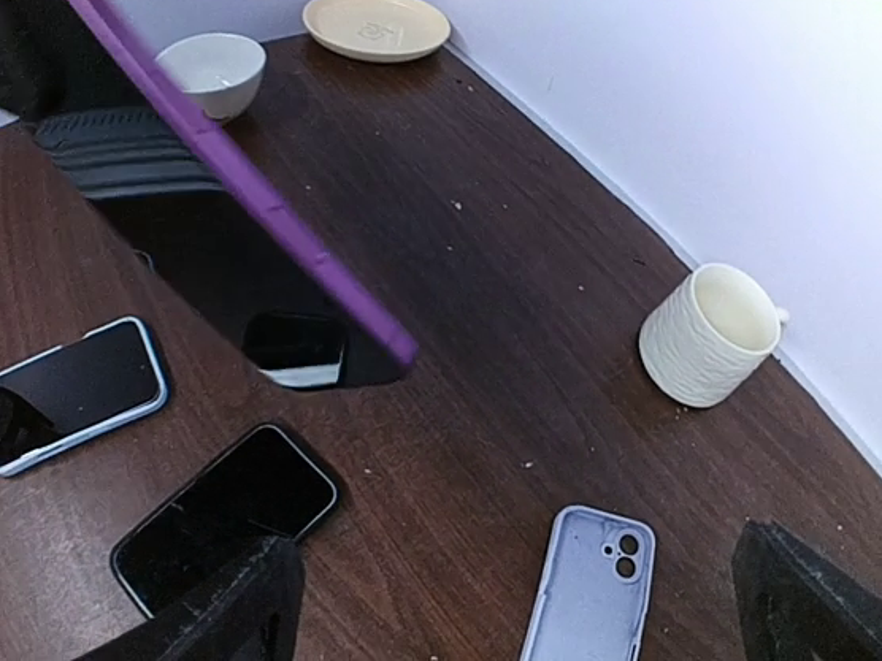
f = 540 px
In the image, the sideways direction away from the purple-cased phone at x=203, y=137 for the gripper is right.
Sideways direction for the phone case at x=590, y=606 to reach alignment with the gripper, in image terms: left.
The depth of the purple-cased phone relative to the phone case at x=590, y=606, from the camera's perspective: closer.
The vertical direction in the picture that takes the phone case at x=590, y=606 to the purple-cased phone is up.
